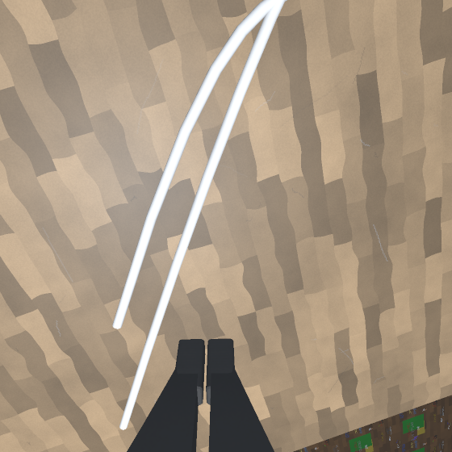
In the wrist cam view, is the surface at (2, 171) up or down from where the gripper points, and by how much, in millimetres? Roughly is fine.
To line the gripper up with the surface at (2, 171) in its own frame, it must move 34 mm up.

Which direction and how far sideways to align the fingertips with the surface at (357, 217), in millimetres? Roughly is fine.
Lining my fingers up with the surface at (357, 217) takes a sideways move of 102 mm to the right.

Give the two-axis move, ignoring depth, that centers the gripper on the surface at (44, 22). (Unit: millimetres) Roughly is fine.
The end effector points straight at the surface at (44, 22) after shifting 79 mm to the left and 105 mm up.

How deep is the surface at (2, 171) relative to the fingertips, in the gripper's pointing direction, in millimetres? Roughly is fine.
Counting only the direction the gripper points, the surface at (2, 171) is ahead of the jaw tips by 93 mm.

